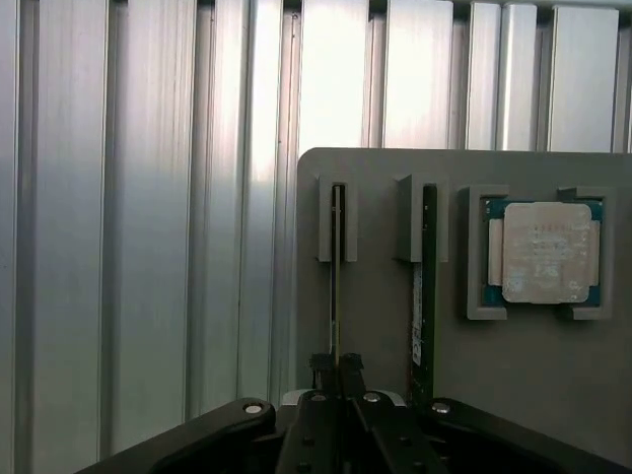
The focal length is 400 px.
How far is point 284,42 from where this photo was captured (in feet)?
0.620

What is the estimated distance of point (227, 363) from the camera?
18.6cm

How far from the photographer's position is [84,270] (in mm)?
184

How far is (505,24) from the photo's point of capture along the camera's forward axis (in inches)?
7.48

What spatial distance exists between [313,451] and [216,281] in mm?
118

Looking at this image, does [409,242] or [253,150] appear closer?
[409,242]

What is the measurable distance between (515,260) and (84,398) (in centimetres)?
20.5

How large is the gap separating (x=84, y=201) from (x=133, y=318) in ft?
0.193

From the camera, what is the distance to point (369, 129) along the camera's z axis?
188mm

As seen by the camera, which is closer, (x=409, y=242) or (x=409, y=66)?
(x=409, y=242)

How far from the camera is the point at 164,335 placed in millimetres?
185

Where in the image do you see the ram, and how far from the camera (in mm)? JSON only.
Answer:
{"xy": [337, 269], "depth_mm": 158}

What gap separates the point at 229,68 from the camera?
0.186 meters

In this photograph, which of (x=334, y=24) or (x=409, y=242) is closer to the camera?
(x=409, y=242)

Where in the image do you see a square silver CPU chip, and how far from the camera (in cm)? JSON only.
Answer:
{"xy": [544, 250], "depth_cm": 16.8}

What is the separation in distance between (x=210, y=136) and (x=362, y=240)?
8.5cm

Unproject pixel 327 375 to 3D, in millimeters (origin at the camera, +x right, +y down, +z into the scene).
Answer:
(4, 47, 136)

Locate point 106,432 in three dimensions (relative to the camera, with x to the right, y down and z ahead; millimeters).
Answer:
(-99, 92, 184)

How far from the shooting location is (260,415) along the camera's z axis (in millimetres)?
96

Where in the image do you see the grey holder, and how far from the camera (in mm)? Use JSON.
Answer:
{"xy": [387, 178], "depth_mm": 180}
